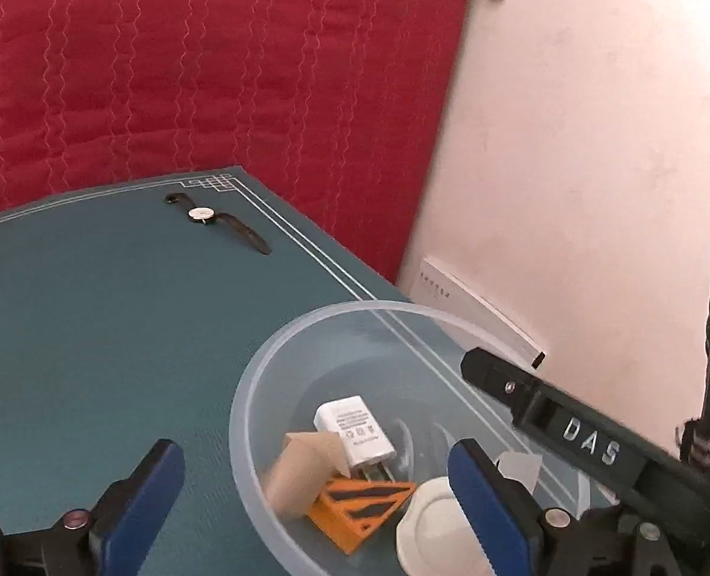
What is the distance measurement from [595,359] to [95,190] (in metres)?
0.931

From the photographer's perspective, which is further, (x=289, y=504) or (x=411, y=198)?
(x=411, y=198)

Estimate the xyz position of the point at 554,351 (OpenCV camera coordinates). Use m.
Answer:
(0.440, 0.122, 0.713)

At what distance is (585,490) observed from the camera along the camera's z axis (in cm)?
17.2

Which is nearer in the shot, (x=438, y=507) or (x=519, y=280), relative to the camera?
(x=438, y=507)

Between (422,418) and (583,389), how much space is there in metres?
0.632

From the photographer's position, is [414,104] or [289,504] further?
[414,104]

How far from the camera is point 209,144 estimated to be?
514mm

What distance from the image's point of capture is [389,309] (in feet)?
0.893

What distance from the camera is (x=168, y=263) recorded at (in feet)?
1.008

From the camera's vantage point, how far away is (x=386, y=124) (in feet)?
2.324

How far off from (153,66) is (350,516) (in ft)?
1.840

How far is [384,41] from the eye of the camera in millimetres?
587

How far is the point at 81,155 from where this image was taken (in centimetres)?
38.7

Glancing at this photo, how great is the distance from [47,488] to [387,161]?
0.783 m

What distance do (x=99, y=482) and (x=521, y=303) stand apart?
2.657 ft

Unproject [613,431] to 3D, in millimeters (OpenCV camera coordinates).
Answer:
(79, 39, 84)

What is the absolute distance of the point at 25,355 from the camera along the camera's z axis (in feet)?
0.590

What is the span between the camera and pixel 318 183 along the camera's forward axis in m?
0.684

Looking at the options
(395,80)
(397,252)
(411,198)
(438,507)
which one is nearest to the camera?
(438,507)

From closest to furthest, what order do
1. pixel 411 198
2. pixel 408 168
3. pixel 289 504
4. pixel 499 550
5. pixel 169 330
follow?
pixel 499 550, pixel 289 504, pixel 169 330, pixel 408 168, pixel 411 198

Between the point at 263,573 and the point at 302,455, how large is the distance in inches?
2.47

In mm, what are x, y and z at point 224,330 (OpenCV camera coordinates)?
(-96, 30, 256)
